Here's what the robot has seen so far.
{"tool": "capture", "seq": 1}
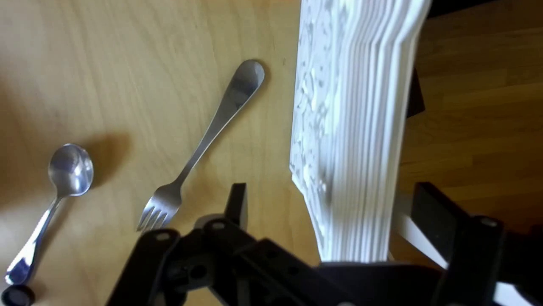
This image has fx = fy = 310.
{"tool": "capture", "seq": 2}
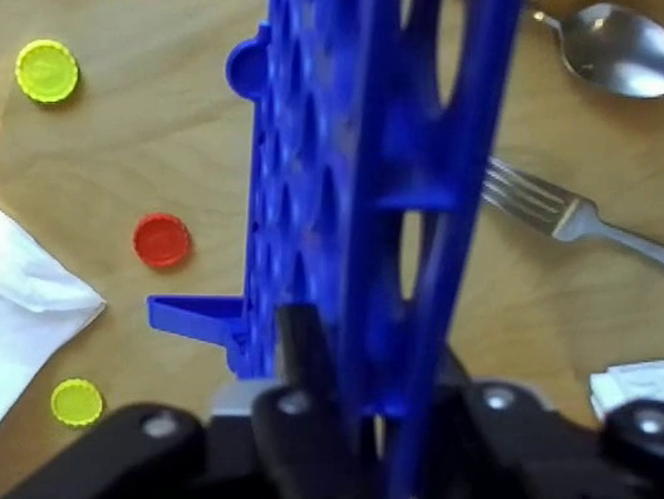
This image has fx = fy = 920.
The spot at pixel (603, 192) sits 55 centimetres from the camera.
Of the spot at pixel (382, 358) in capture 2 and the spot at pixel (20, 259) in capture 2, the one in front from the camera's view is the spot at pixel (382, 358) in capture 2.
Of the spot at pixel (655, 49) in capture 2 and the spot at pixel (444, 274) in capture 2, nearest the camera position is the spot at pixel (444, 274) in capture 2.
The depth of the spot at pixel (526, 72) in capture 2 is 51 centimetres.
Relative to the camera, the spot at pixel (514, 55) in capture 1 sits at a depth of 96 centimetres.
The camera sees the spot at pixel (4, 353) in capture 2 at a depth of 52 centimetres.
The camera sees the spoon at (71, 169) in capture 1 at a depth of 28 centimetres.
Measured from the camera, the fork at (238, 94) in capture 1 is 27 centimetres away.
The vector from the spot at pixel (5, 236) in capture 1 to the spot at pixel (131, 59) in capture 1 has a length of 23 centimetres.
